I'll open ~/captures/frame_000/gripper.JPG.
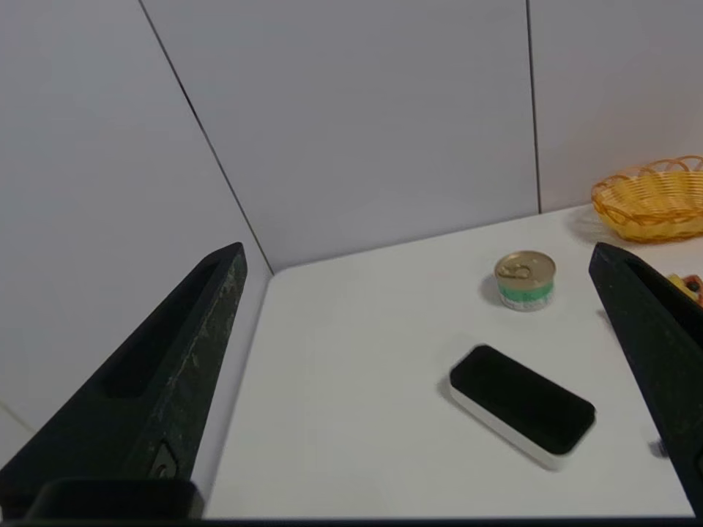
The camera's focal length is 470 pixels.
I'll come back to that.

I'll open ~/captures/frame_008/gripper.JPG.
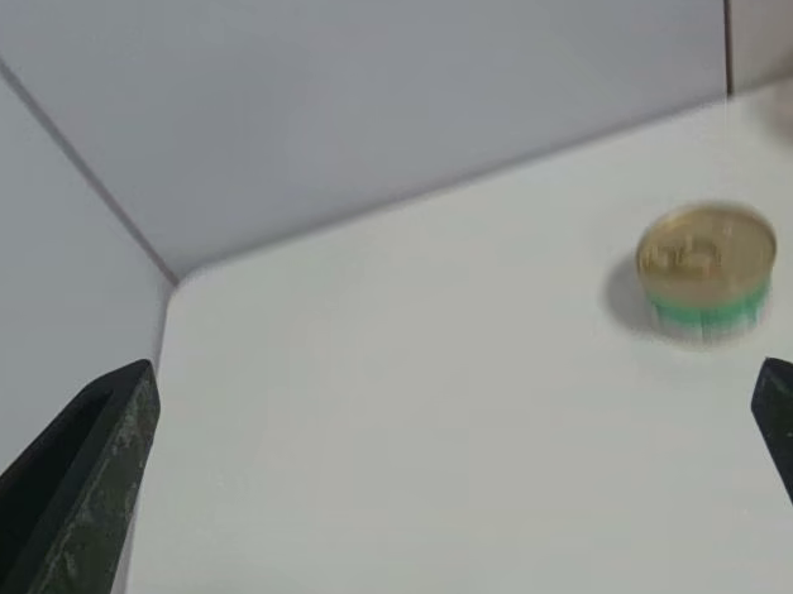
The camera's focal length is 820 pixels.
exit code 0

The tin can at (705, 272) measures 0.07 m across.
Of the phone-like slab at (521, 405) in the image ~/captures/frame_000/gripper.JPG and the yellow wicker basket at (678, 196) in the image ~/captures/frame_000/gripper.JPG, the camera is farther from the yellow wicker basket.
